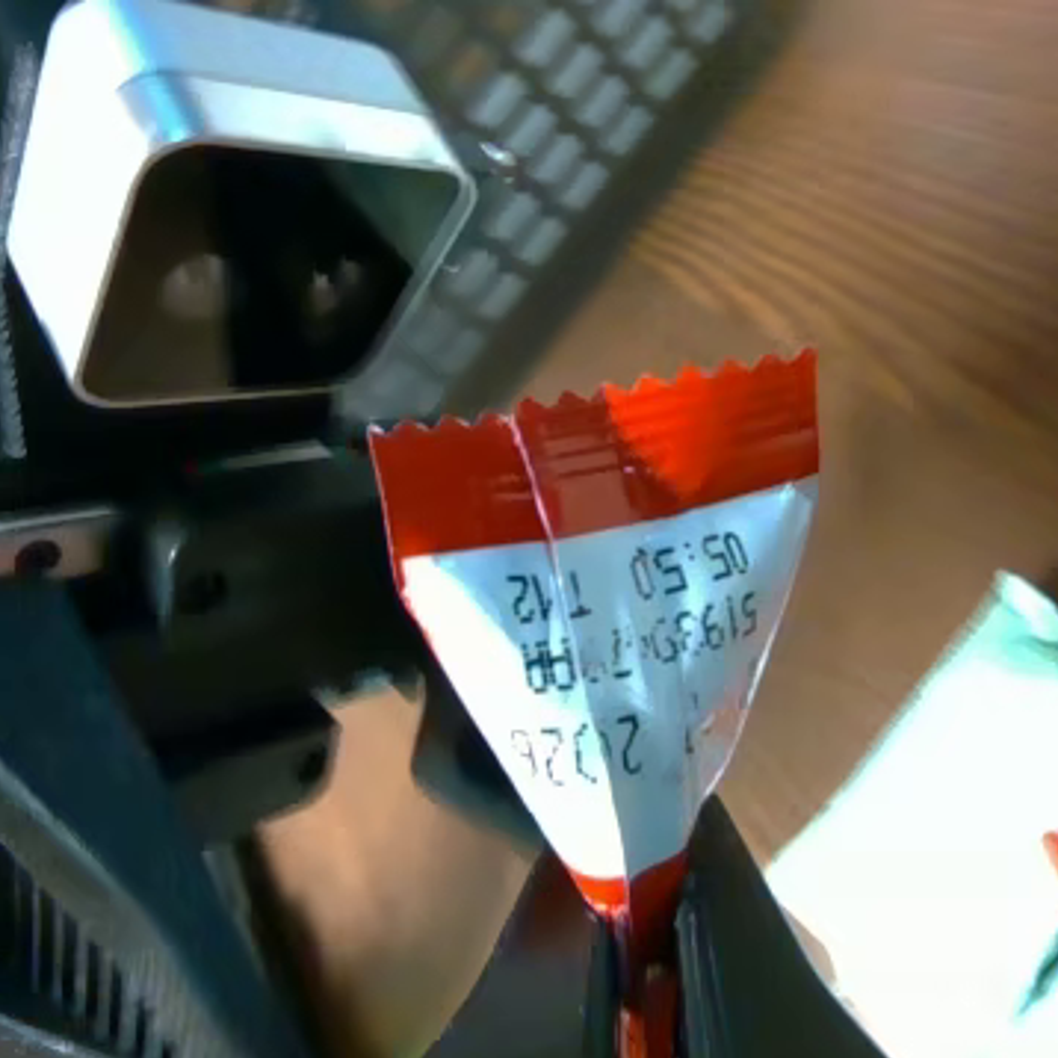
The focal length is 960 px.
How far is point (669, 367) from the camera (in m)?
0.48
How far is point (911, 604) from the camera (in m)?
0.34
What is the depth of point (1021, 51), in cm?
42.1
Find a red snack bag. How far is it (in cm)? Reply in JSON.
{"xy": [601, 515], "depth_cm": 7.7}
